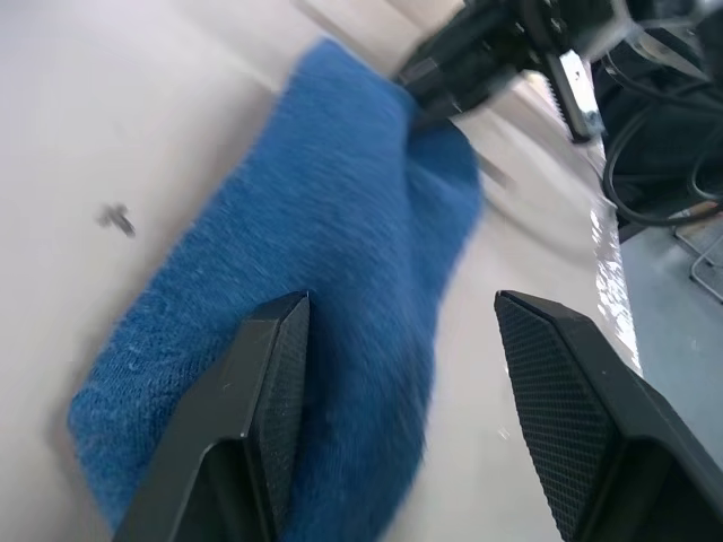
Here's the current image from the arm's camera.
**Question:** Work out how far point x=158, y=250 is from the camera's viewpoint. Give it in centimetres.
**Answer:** 9.6

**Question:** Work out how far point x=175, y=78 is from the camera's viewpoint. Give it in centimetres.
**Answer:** 13.1

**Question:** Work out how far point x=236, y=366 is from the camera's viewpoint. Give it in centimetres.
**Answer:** 7.2

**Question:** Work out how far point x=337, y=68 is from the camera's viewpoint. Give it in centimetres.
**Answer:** 15.2

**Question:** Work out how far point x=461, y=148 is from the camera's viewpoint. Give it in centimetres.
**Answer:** 18.1

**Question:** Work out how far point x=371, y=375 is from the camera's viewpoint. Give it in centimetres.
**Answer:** 9.1

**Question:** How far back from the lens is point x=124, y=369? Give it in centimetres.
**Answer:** 8.0

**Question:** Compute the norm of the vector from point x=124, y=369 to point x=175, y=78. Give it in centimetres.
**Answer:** 9.2

